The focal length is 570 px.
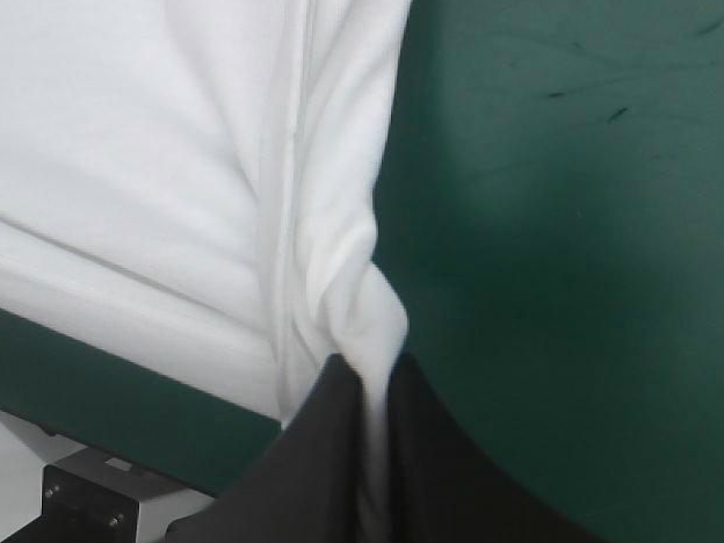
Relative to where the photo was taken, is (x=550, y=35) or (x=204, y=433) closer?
(x=550, y=35)

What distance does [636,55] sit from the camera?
166mm

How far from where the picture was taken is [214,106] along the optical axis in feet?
0.67

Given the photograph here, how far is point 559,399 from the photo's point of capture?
0.637 feet

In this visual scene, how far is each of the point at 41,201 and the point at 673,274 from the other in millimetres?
230

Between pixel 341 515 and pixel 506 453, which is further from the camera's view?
pixel 506 453

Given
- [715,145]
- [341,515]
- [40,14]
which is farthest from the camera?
[40,14]

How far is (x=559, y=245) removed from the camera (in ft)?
0.60

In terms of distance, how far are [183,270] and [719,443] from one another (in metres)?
0.19

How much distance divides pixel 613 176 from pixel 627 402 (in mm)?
72

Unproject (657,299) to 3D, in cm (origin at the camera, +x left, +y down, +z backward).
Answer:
(-9.1, 0.9, -17.9)

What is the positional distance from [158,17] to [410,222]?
11.6cm

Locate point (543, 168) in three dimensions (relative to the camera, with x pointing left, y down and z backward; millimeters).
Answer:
(-58, -33, -181)

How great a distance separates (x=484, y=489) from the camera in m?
0.07

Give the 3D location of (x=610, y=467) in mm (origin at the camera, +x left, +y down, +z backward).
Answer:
(-82, 64, -193)

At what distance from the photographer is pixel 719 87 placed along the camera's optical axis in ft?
0.53

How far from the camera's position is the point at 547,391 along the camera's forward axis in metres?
0.20

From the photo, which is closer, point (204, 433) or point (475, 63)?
point (475, 63)

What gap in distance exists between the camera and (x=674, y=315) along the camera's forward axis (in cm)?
17.8

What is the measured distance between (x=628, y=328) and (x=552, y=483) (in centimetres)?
6.0

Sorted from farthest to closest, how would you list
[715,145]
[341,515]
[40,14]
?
[40,14]
[715,145]
[341,515]

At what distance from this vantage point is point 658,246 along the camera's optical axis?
0.18 meters

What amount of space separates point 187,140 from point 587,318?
0.15 metres
